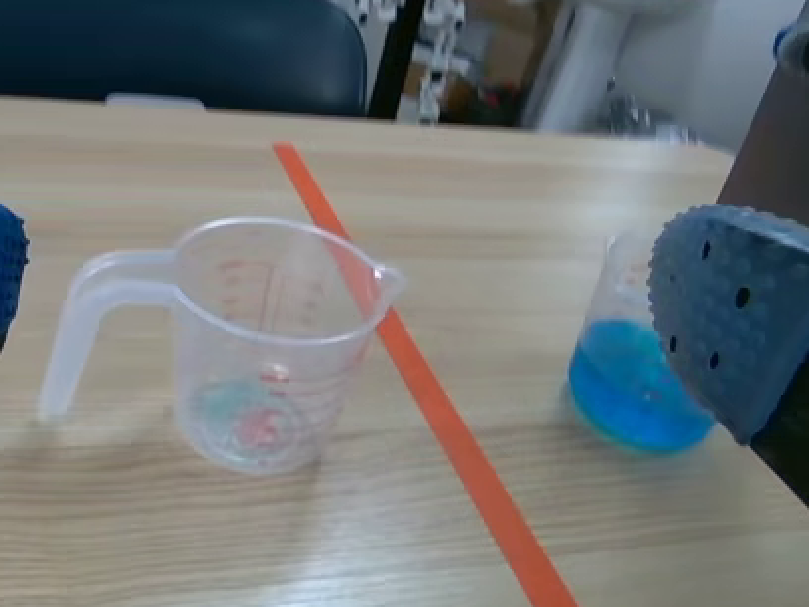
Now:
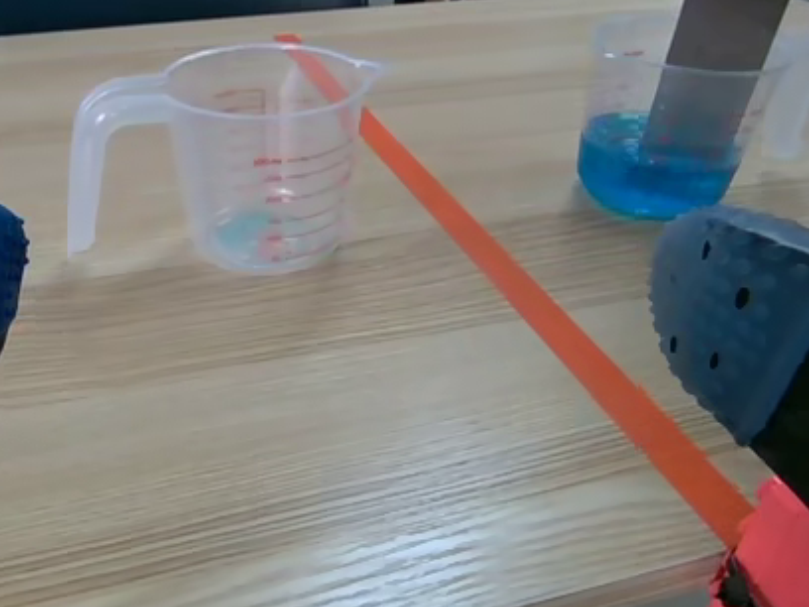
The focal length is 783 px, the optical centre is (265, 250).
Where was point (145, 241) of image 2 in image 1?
[124, 404]
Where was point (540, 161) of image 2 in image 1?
[530, 351]
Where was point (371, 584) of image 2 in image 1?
out of view
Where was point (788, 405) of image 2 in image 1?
on the gripper
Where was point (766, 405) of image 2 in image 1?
on the gripper
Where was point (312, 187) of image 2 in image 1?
[314, 402]
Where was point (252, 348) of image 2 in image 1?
[228, 569]
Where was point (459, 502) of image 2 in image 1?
out of view
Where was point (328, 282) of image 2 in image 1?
[311, 488]
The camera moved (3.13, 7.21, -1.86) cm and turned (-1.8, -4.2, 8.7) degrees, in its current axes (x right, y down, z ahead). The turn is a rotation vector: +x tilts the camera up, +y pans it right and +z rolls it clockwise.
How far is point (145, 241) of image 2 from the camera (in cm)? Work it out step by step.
Same point in image 1: (124, 404)
Lens distortion: small
With the camera's turn undone = (124, 404) rotated by (1.8, 4.2, -8.7) degrees = (206, 392)
Parallax in y = 392 - 241 = 151 px
Pixels from centre = 392 - 250 = 142 px
Depth = (focal length · move down - pixels from centre · move ahead) / parallax = (783 · 7.21 - 142 · (-1.86)) / 151 = (5645.43 - (-264.12)) / 151 = 5909.55 / 151 = 39.1 cm
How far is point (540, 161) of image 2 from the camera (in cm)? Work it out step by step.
Same point in image 1: (530, 351)
Lens distortion: small
With the camera's turn undone = (530, 351) rotated by (1.8, 4.2, -8.7) degrees = (606, 282)
Parallax in y = 282 - 161 = 121 px
Pixels from centre = 282 - 250 = 32 px
Depth = (focal length · move down - pixels from centre · move ahead) / parallax = (783 · 7.21 - 32 · (-1.86)) / 121 = (5645.43 - (-59.52)) / 121 = 5704.95 / 121 = 47.1 cm
